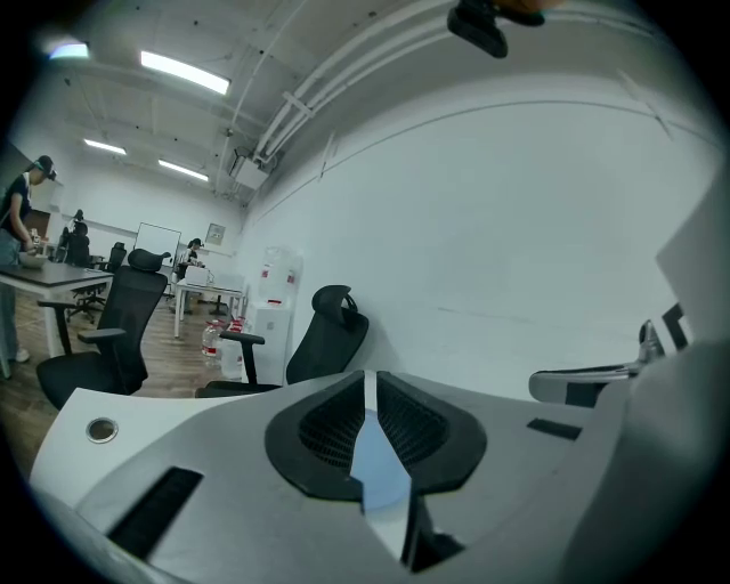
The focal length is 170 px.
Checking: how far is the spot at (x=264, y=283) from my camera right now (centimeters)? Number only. 120.6
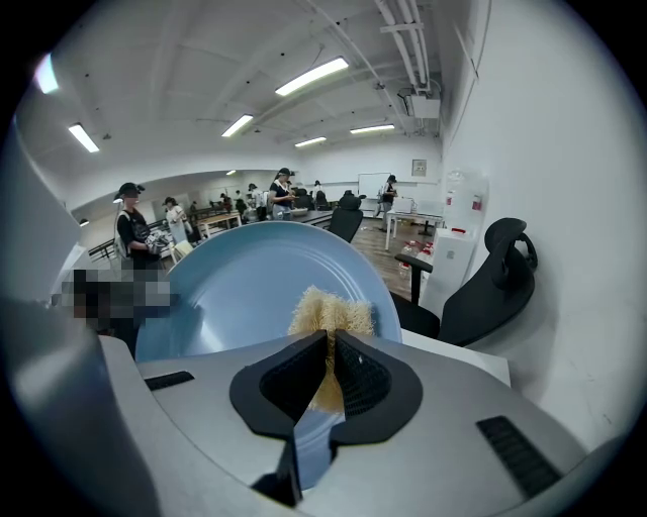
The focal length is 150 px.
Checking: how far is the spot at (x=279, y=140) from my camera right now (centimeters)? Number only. 480.6
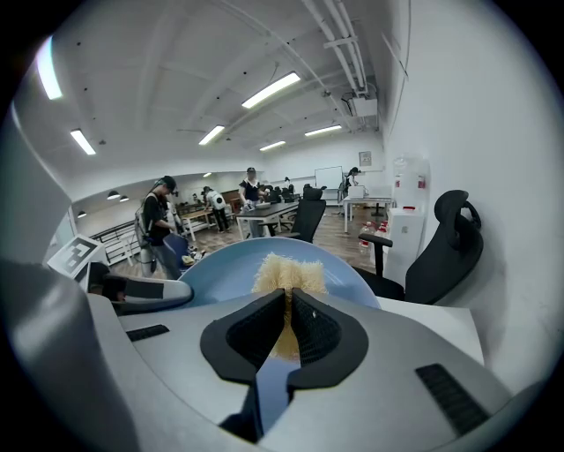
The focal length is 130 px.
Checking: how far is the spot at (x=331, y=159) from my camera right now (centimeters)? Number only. 493.8
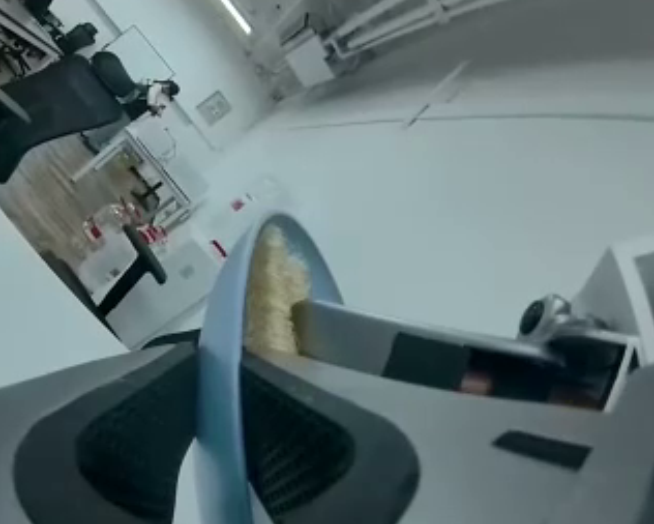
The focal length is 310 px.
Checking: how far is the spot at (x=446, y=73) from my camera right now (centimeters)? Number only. 197.4
